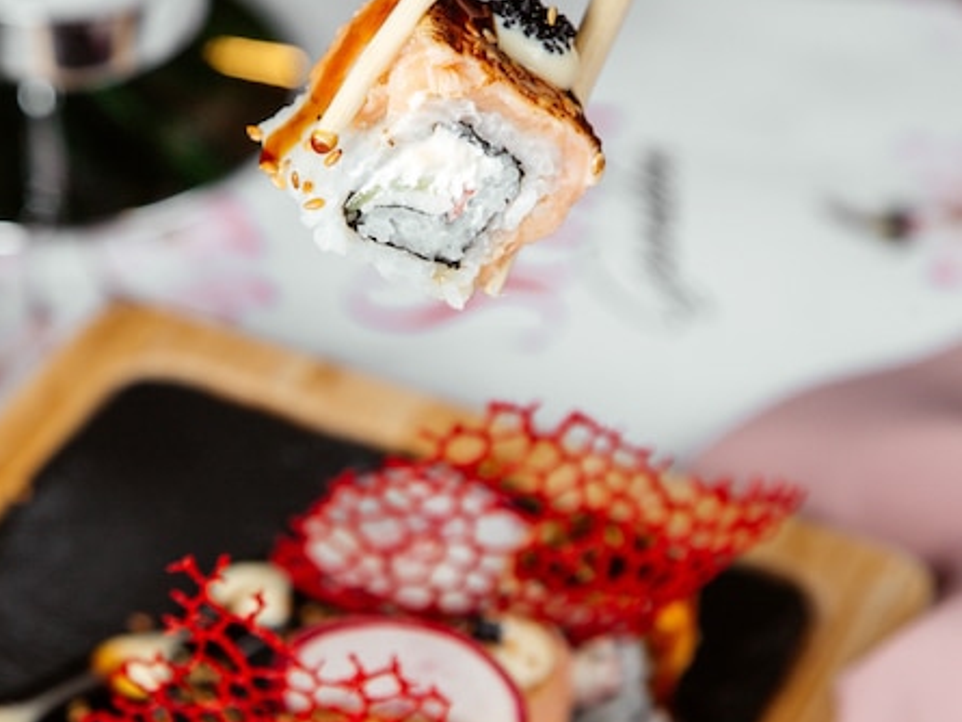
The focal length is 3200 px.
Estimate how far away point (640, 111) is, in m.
0.63
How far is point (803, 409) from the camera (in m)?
0.55
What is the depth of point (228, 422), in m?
0.54
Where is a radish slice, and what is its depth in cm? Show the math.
Pixel: (420, 666)
Opposite edges: (295, 638), (524, 707)
Apparent size = √((524 − 295)² + (707 − 638)²) = 239 px
Actual size ≈ 3.5 cm
Distance from the camera = focal length × actual size / apparent size = 3200 × 3.5 / 239 = 46.9 cm
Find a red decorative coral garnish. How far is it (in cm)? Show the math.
Pixel: (526, 528)
Opposite edges: (275, 550), (794, 506)
Apparent size = √((794 − 275)² + (550 − 506)²) = 521 px
Actual size ≈ 8.0 cm
Distance from the camera = focal length × actual size / apparent size = 3200 × 8.0 / 521 = 49.1 cm
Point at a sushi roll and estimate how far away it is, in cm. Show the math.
Pixel: (442, 143)
Opposite edges: (308, 221), (576, 61)
Apparent size = √((576 − 308)² + (221 − 61)²) = 312 px
Actual size ≈ 4.0 cm
Distance from the camera = focal length × actual size / apparent size = 3200 × 4.0 / 312 = 41.0 cm
